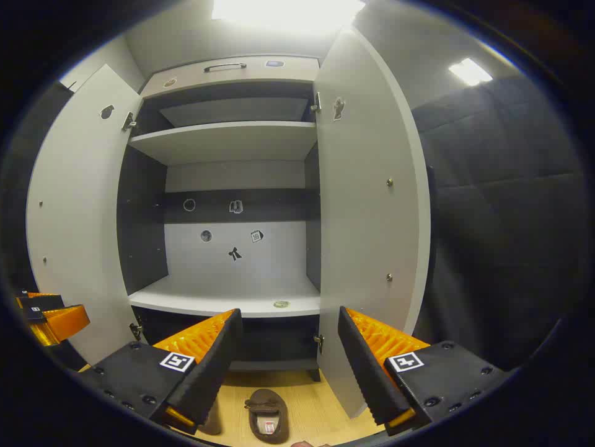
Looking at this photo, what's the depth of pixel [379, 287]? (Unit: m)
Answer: 0.168 m
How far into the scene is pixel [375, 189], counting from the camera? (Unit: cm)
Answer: 18.0 cm
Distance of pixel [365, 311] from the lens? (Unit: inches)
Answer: 7.4 in
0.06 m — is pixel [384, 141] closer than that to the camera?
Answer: no
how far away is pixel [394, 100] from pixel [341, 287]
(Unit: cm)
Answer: 26.8 cm
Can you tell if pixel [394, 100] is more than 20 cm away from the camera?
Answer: no
